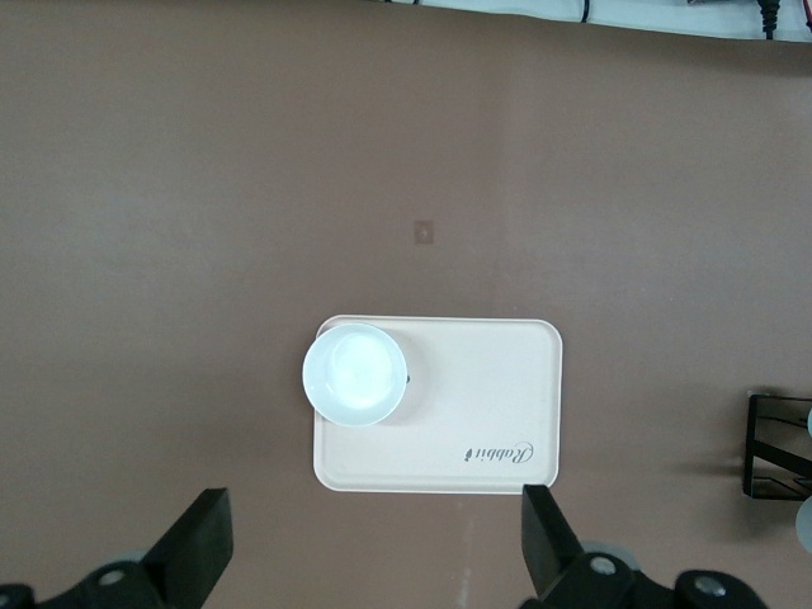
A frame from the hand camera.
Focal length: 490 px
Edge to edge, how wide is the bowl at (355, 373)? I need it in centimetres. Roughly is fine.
Looks like 12 centimetres.
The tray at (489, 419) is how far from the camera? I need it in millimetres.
About 618 millimetres.
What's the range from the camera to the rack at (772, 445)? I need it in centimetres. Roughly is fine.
Approximately 59 centimetres.
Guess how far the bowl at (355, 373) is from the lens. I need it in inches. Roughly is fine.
Approximately 24 inches.
